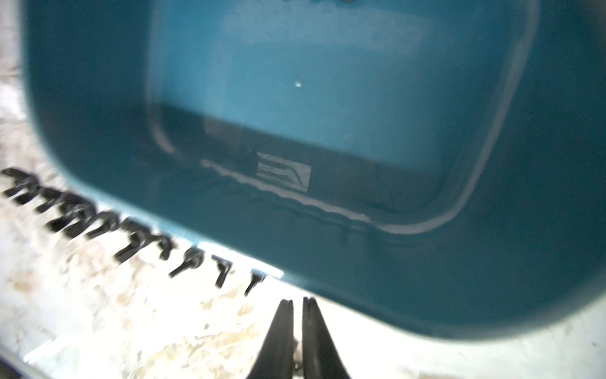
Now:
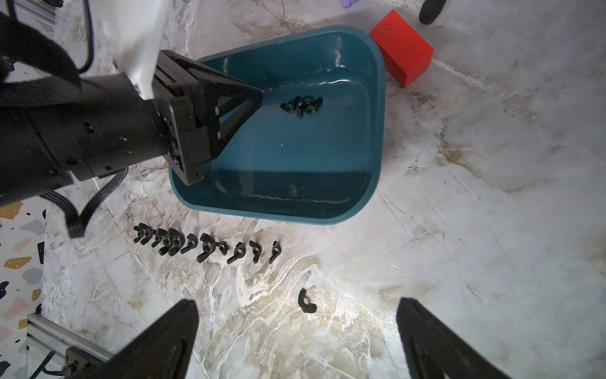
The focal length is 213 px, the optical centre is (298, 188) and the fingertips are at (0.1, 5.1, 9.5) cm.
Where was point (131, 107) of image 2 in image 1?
out of view
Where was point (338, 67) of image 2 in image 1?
out of view
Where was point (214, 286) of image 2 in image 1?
[147, 296]
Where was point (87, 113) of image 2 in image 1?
out of view
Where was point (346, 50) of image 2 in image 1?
out of view
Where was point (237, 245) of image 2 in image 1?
[190, 250]
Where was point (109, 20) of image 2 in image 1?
out of view
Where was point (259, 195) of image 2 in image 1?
[239, 174]
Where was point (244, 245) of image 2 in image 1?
[202, 253]
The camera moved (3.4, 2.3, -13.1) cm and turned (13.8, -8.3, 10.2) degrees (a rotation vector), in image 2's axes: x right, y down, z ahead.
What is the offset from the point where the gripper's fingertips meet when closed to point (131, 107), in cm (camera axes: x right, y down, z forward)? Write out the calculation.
Match in image 1: out of view, so can't triangulate
Estimated depth ≈ 12.9 cm
Right of the camera ≈ -10.2 cm
Down from the camera ≈ -4.5 cm
From the fingertips = (right, down, depth) − fingertips = (-10.2, -4.5, 12.9) − (0.1, 5.1, 9.5) = (-10.3, -9.6, 3.4) cm
Would the fingertips close on that exact spot? no
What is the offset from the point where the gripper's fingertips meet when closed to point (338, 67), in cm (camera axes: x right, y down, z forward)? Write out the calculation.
Match in image 1: out of view, so can't triangulate
Estimated depth ≈ 23.0 cm
Right of the camera ≈ 4.3 cm
Down from the camera ≈ -12.2 cm
From the fingertips = (right, down, depth) − fingertips = (4.3, -12.2, 23.0) − (0.1, 5.1, 9.5) = (4.2, -17.3, 13.5) cm
Would the fingertips close on that exact spot? no
